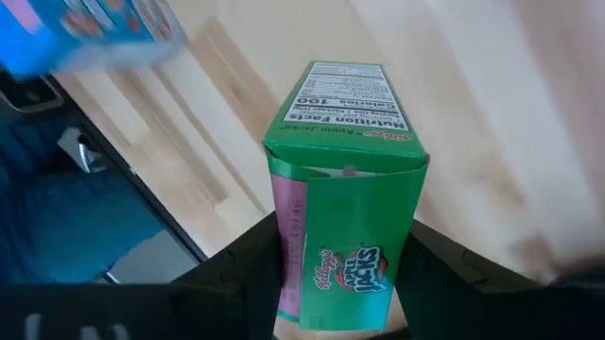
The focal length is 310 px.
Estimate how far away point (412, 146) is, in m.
0.076
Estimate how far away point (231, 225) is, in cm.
34.6
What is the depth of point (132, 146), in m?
0.328
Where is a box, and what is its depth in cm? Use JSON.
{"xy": [347, 157], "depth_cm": 7.4}
